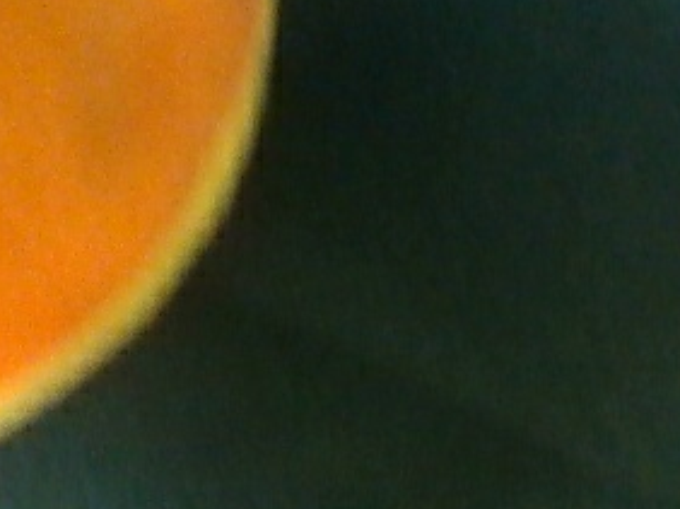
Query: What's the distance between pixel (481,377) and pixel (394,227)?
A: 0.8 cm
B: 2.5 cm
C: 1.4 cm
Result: B
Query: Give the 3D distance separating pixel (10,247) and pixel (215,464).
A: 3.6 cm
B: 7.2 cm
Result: B
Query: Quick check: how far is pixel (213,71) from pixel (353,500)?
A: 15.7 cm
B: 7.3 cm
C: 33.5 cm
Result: B
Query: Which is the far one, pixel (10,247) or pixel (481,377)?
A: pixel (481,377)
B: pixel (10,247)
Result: A
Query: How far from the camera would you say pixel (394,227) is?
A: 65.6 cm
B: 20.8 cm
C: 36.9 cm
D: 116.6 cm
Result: B
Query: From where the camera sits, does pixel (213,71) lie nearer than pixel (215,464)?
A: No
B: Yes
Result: B
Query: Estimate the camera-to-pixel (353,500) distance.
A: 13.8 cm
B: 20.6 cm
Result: B
